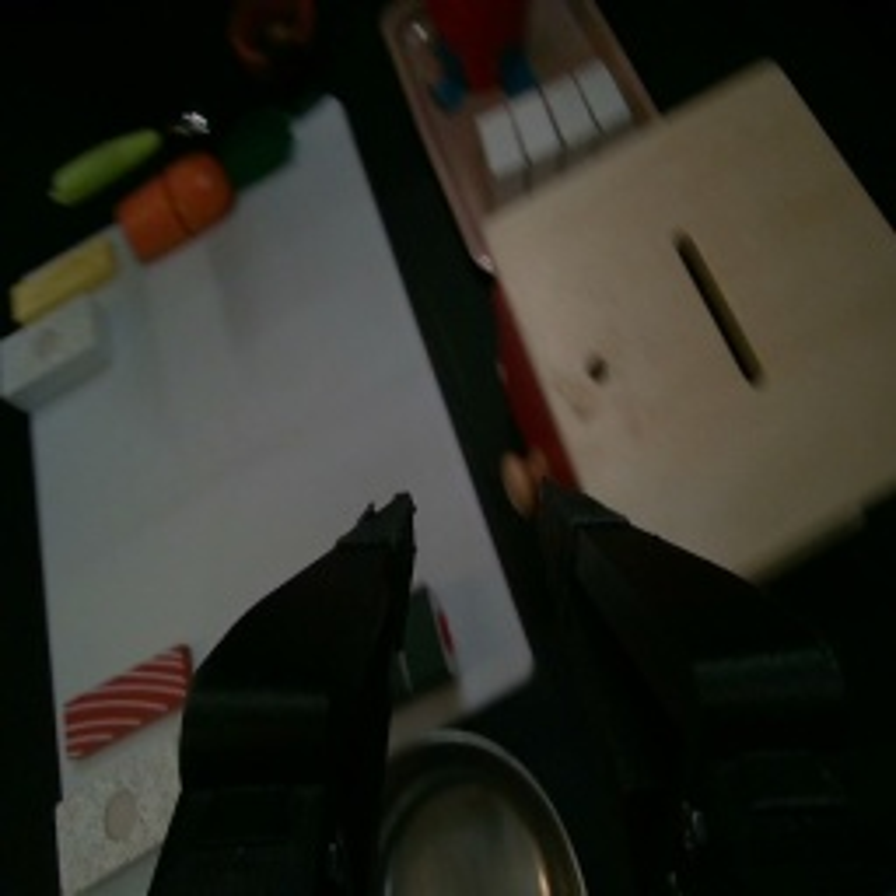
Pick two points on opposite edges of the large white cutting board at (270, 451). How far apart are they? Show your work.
True size ≈ 26.8 cm
Edge pixels: (43, 530), (440, 393)
Apparent size = √((440 - 43)² + (530 - 393)²) = 420 px
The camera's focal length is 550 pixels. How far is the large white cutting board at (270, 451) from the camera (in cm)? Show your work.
Depth = focal length · true size / apparent size = 550 · 26.8 / 420 = 35.1 cm
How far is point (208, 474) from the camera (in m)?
0.347
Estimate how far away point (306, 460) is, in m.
0.338
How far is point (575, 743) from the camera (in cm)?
27.7
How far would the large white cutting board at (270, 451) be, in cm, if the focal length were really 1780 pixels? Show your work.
Depth = focal length · true size / apparent size = 1780 · 26.8 / 420 = 113.6 cm
